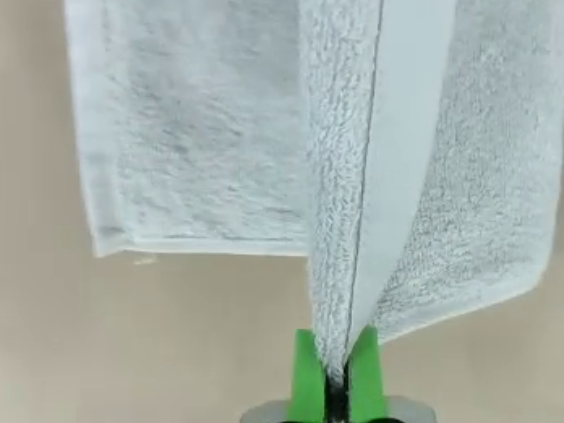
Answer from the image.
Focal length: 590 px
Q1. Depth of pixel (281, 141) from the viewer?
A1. about 22.3 centimeters

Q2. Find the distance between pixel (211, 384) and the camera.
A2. about 26.8 centimeters

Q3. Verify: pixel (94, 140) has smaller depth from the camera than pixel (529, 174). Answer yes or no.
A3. no

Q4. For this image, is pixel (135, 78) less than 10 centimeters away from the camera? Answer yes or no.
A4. no

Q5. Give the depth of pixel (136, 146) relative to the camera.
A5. about 23.2 centimeters

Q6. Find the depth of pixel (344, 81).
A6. about 13.2 centimeters

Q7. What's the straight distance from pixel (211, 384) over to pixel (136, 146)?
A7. about 11.6 centimeters

